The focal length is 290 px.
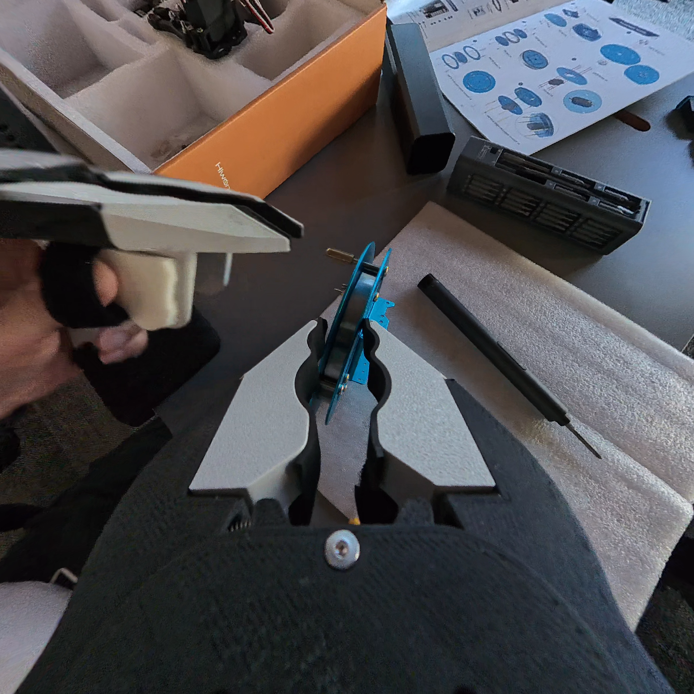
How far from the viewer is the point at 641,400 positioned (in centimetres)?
23.7

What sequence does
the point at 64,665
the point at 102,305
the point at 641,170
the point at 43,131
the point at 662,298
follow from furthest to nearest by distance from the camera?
1. the point at 43,131
2. the point at 641,170
3. the point at 662,298
4. the point at 102,305
5. the point at 64,665

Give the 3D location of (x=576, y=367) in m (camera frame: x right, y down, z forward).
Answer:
(0.194, 0.018, 0.247)

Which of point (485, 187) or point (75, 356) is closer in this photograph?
point (75, 356)

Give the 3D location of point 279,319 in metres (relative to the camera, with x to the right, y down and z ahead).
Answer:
(-0.062, -0.026, 0.269)

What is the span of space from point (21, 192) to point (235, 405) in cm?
10.8

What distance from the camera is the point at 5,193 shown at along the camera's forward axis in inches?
3.84

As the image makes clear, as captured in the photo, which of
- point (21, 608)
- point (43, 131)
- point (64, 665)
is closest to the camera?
point (64, 665)

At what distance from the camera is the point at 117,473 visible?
0.345m

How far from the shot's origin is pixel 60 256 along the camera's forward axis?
0.390 ft

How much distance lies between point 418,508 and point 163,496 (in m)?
0.054

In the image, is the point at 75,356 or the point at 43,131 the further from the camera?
the point at 43,131

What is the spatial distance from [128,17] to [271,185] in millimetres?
227

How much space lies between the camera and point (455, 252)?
11.26 inches

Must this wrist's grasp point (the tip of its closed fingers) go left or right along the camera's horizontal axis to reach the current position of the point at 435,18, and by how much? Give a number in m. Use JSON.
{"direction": "right", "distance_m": 0.119}

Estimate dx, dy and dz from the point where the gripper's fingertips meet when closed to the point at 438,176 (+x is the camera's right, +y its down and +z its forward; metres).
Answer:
(0.102, -0.174, 0.166)

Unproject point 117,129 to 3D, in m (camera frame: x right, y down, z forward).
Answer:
(-0.228, -0.216, 0.290)

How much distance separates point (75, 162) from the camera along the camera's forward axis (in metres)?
0.142

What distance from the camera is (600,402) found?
0.777ft

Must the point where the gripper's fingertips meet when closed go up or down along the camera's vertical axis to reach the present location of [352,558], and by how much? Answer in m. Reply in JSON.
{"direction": "down", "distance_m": 0.050}

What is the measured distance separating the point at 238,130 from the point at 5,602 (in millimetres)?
394

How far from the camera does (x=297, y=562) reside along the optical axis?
0.049m

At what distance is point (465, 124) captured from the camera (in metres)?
0.344

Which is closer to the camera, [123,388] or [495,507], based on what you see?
[495,507]

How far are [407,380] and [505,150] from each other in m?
0.302

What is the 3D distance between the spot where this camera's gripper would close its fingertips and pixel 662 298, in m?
0.316

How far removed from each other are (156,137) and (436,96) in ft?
0.989
